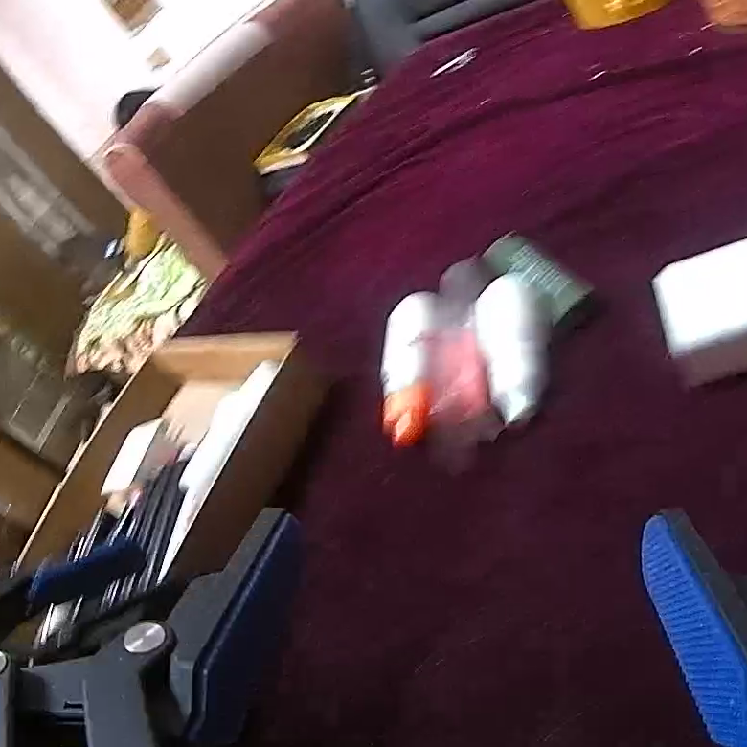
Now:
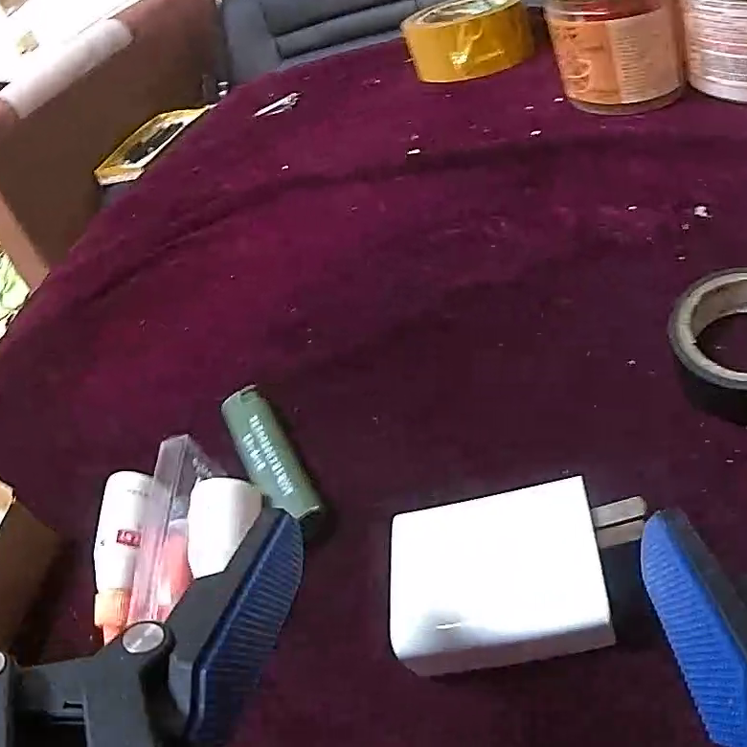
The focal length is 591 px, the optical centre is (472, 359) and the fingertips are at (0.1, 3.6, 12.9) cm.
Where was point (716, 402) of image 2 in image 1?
out of view
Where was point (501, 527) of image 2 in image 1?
[737, 264]
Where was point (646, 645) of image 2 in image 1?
out of view
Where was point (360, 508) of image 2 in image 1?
[620, 291]
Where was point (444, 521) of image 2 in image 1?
[696, 266]
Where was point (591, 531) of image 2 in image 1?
out of view
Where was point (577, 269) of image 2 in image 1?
out of view
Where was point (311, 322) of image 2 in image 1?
[547, 189]
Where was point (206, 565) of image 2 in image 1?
[500, 346]
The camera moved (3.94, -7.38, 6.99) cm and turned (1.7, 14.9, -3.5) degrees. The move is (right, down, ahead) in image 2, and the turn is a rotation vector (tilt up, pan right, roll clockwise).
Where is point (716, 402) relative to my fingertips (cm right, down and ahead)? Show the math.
In image 1: out of view, so can't triangulate
Estimated depth ≈ 18.3 cm
Right of the camera ≈ 8.1 cm
Down from the camera ≈ 1.4 cm
From the fingertips = (right, down, depth) − fingertips = (8.1, 1.4, 18.3) − (0.1, 3.6, 12.9) = (8.0, -2.2, 5.4) cm
If I closed now, would that point be between the fingertips? no
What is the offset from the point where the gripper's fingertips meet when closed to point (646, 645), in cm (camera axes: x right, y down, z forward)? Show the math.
In image 1: out of view, so can't triangulate
Estimated depth ≈ 14.6 cm
Right of the camera ≈ 4.9 cm
Down from the camera ≈ 8.0 cm
From the fingertips = (right, down, depth) − fingertips = (4.9, 8.0, 14.6) − (0.1, 3.6, 12.9) = (4.8, 4.4, 1.7) cm
If I closed now, would that point be between the fingertips? no
